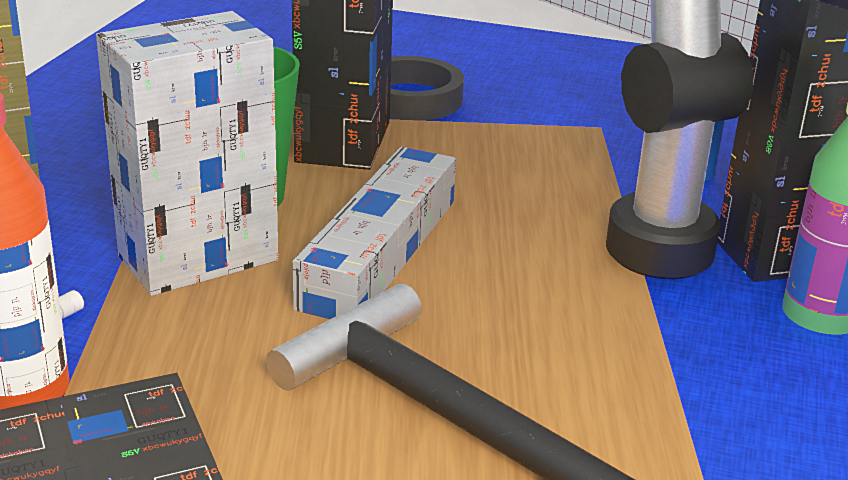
Relative to the camera, the box located at 374,233 sits at a depth of 83 centimetres.
Point 297,29 lies at roughly 95 centimetres from the camera.
The distance of the hammer located at 429,385 from the box located at 374,233 is about 15 centimetres.
The distance between the camera and point 428,437 comes out to 70 centimetres.
